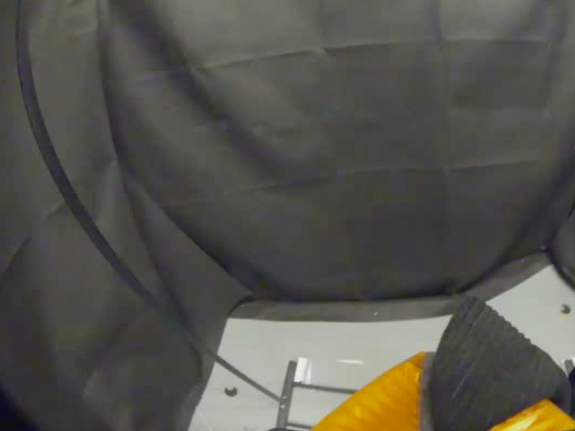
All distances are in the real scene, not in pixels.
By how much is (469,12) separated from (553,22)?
0.815 ft

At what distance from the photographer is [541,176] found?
0.789 meters

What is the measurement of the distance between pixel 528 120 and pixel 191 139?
906mm

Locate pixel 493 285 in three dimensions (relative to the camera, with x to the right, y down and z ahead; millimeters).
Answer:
(655, 283, 986)

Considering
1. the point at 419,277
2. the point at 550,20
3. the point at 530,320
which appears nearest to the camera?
the point at 550,20

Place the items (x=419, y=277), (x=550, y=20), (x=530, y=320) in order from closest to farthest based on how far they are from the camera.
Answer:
(x=550, y=20)
(x=530, y=320)
(x=419, y=277)

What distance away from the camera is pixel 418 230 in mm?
963

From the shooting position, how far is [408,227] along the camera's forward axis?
0.960 m

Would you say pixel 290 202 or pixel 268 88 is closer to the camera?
pixel 268 88

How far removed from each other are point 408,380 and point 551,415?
2.00 inches

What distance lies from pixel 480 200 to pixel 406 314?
1.578 ft

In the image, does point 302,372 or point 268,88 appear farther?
point 302,372

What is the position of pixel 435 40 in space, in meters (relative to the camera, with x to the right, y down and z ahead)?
(0.315, -0.472, 0.674)

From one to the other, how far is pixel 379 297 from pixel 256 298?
445mm

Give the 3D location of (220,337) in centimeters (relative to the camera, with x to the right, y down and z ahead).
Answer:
(-27.5, 47.9, 117.7)

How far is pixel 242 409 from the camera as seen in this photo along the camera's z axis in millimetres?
925

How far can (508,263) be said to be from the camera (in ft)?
3.386

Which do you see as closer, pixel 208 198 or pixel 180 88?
pixel 180 88

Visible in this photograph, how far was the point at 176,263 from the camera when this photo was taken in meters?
1.026

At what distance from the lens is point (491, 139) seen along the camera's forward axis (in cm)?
76.5

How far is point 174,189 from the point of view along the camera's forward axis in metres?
0.986

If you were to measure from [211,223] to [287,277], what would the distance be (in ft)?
1.031

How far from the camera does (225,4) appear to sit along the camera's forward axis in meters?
0.718
